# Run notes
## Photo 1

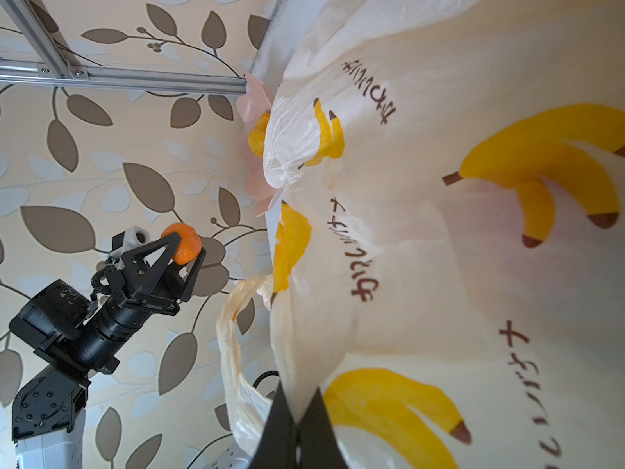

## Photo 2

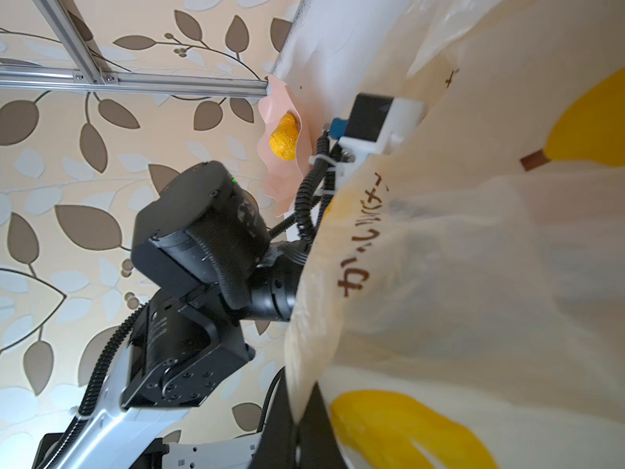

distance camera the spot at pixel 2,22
I'd estimate 44.6 cm.

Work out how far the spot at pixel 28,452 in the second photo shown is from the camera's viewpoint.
The depth is 55.7 cm.

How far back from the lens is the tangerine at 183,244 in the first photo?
37.5 cm from the camera.

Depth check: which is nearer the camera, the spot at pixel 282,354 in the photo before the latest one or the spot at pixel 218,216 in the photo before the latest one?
The spot at pixel 282,354 in the photo before the latest one is in front.

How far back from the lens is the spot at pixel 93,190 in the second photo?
It's about 63.7 cm away.

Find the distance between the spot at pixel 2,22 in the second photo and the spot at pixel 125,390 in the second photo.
It's about 70.1 cm.

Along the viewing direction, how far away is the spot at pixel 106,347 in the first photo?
Estimated at 33.4 cm.

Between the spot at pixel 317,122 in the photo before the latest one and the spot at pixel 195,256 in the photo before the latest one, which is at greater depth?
The spot at pixel 195,256 in the photo before the latest one is the more distant one.

